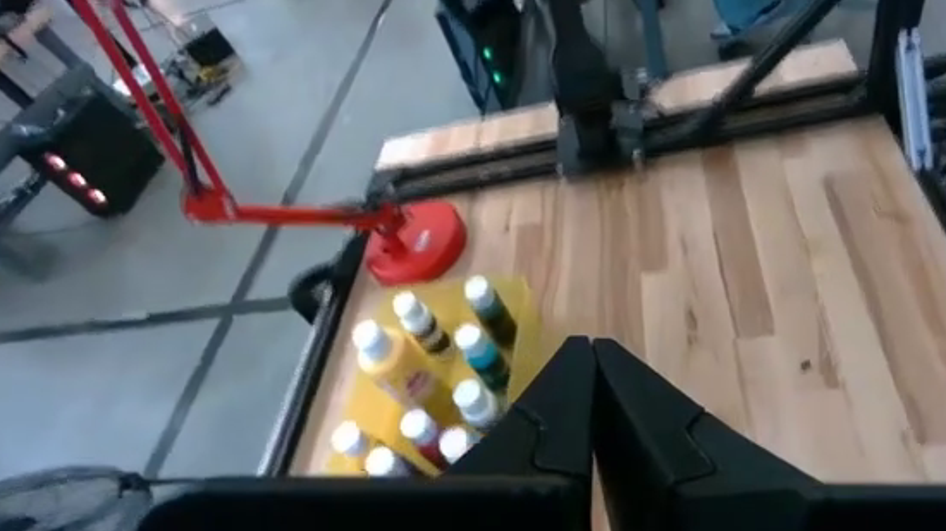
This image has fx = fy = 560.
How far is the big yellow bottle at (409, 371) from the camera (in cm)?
51.8
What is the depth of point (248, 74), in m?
3.686
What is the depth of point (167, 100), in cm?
53.3
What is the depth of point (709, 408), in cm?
54.1
